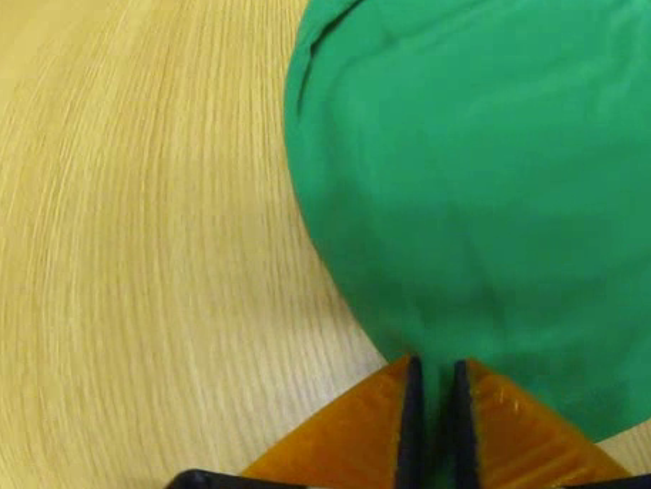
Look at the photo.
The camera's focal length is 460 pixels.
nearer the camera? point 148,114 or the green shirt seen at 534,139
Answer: the green shirt seen at 534,139
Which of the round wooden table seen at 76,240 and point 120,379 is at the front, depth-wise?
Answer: point 120,379
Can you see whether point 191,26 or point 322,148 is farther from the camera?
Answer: point 191,26
